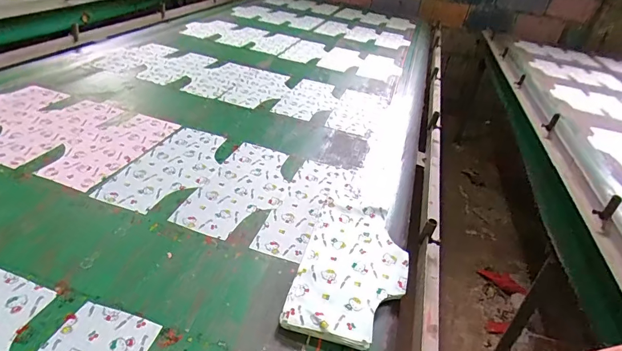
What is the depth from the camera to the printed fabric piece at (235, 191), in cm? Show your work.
Opposite edges: (281, 152), (201, 233)
Physical span across the line of sight ≈ 23.9 cm
Span in the image = √((281 − 201)² + (233 − 152)²) = 114 px
Focal length ≈ 390 px
Depth = focal length × physical span / span in the image = 390 × 23.9 / 114 = 81.8 cm
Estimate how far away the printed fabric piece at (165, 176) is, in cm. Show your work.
Opposite edges: (118, 206), (221, 136)
Physical span across the line of sight ≈ 27.0 cm
Span in the image = √((221 − 118)² + (206 − 136)²) = 125 px
Depth = focal length × physical span / span in the image = 390 × 27.0 / 125 = 84.2 cm
